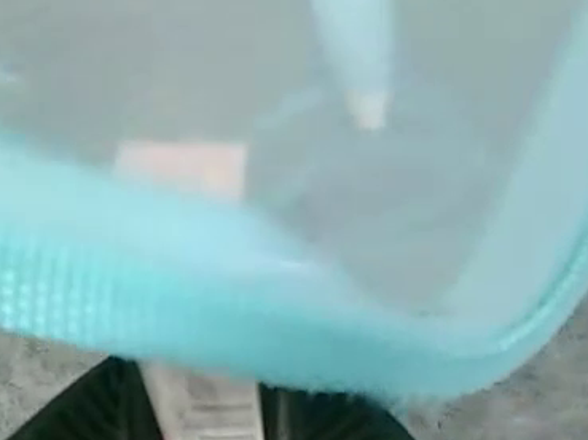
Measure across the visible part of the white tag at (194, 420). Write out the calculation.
Actual span ≈ 1.7 cm
Edges: (158, 420), (262, 420)
Span in the image = 262 - 158 = 104 px
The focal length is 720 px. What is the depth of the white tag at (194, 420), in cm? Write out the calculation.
Distance = focal length × actual span / span in the image = 720 × 1.7 / 104 = 11.8 cm
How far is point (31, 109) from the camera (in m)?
0.163
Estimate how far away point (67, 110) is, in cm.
16.4
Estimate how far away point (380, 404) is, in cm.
10.8
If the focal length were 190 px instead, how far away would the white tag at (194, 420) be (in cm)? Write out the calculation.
Distance = focal length × actual span / span in the image = 190 × 1.7 / 104 = 3.1 cm
